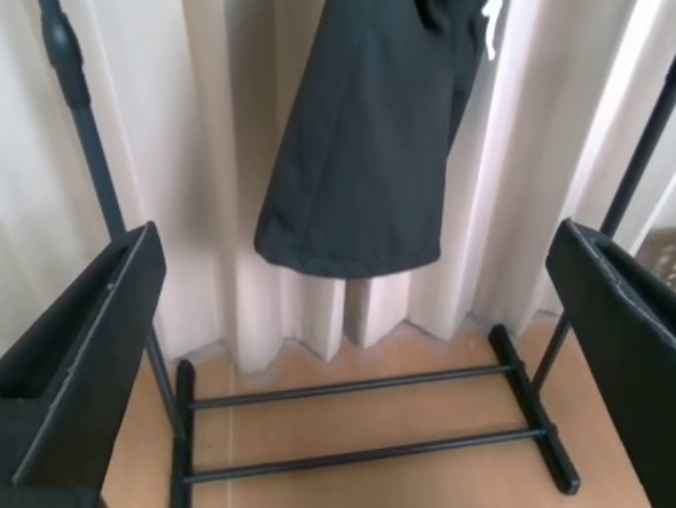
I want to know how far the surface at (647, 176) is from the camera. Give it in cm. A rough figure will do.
107 cm
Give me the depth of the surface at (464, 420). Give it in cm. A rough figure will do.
117 cm
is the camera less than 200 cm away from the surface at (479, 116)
yes
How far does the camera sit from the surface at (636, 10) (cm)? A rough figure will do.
79 cm
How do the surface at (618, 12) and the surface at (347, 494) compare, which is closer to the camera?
the surface at (618, 12)
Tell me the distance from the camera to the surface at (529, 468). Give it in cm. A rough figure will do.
109 cm
